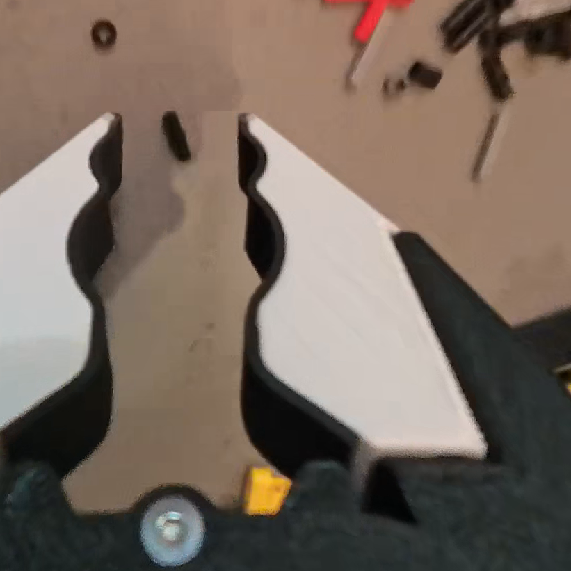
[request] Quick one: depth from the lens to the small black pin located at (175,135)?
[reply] 16.7 centimeters
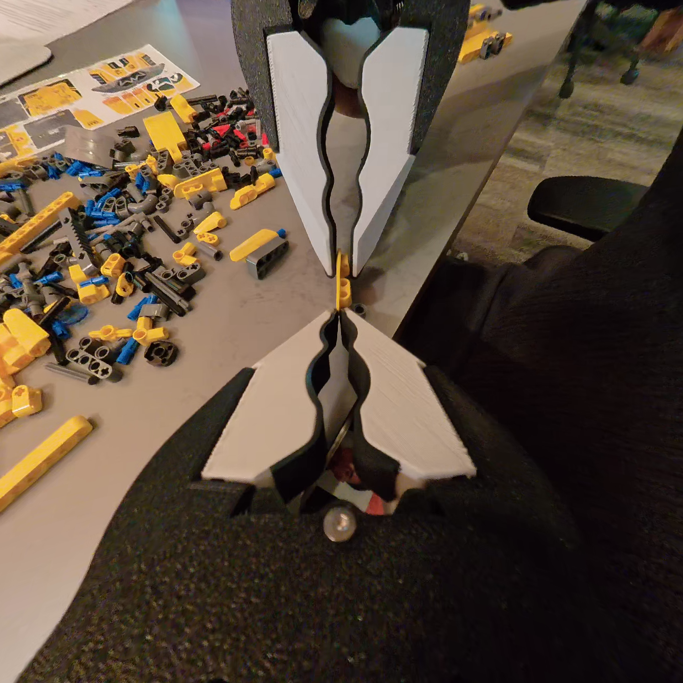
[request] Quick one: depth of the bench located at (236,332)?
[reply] 16.8 centimeters
